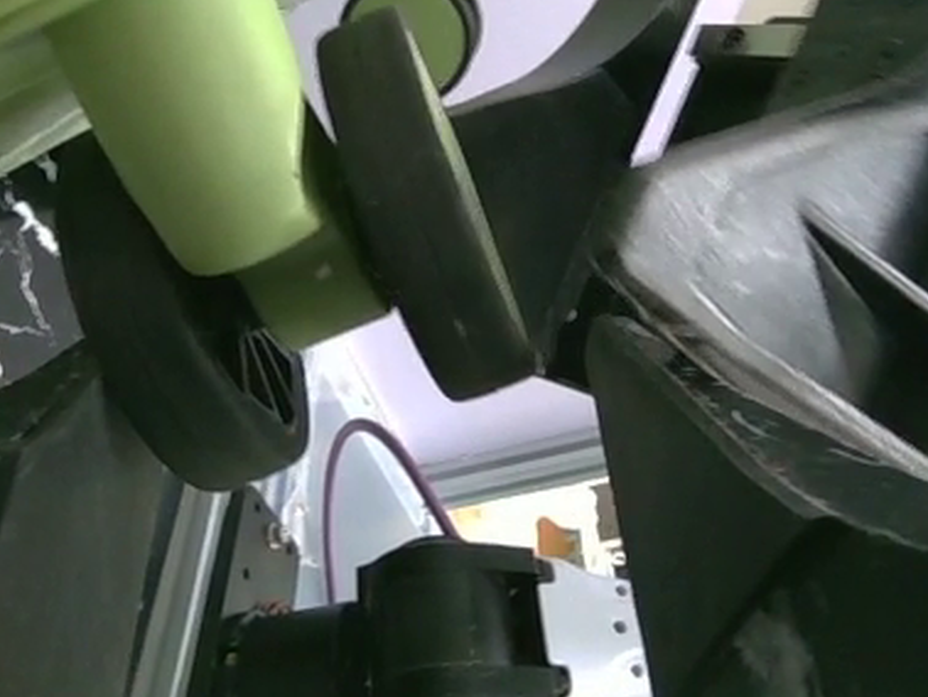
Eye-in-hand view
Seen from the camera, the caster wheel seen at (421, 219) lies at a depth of 10.5 cm.
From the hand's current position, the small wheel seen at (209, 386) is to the left.
